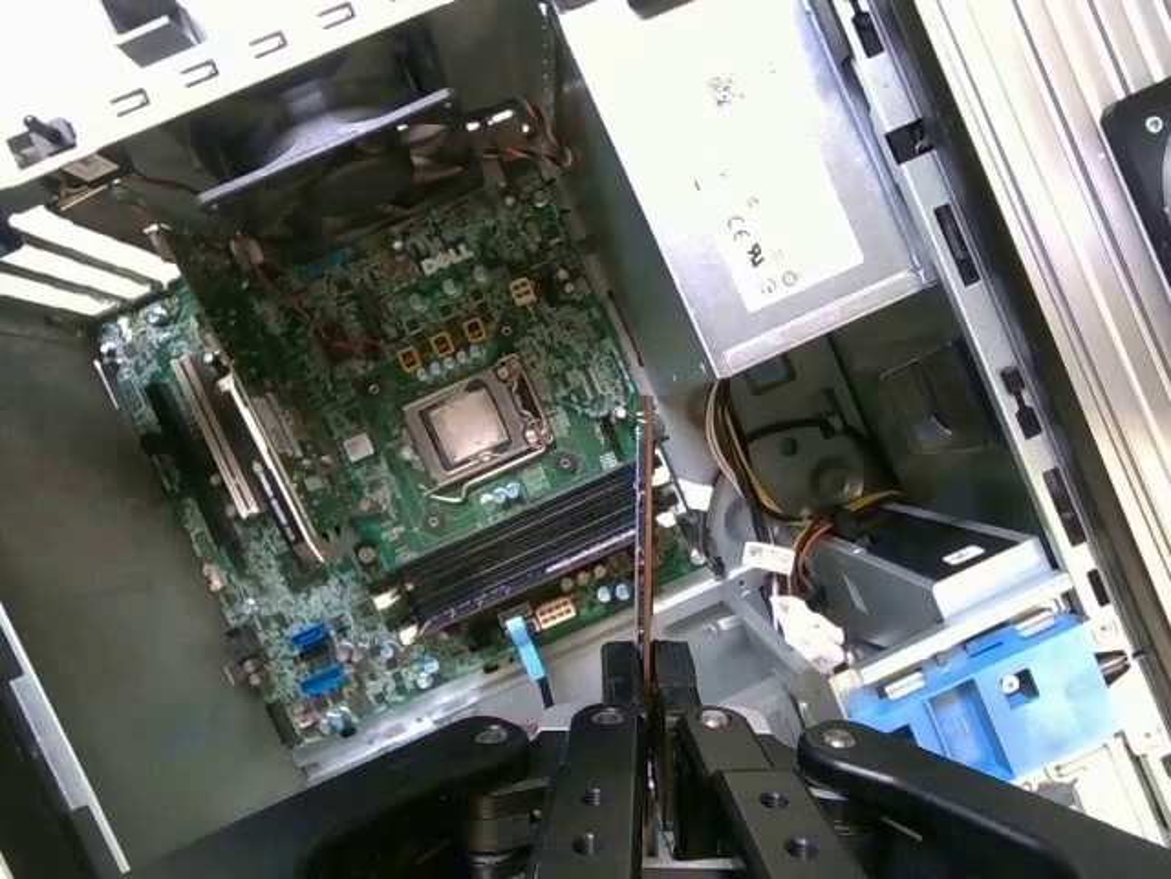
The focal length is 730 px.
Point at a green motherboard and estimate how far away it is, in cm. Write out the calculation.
Position in the image: (376, 411)
Edges: (181, 517), (614, 338)
Span in the image = √((614 - 181)² + (517 - 338)²) = 469 px
Real span ≈ 24.3 cm
Distance = focal length · real span / span in the image = 730 · 24.3 / 469 = 37.8 cm
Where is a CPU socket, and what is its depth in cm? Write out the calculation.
Position in the image: (482, 425)
Edges: (418, 453), (536, 399)
Span in the image = √((536 - 418)² + (453 - 399)²) = 130 px
Real span ≈ 6.6 cm
Distance = focal length · real span / span in the image = 730 · 6.6 / 130 = 37.1 cm
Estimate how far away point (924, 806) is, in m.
0.09
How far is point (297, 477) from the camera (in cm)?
31.2
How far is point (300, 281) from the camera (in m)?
0.37
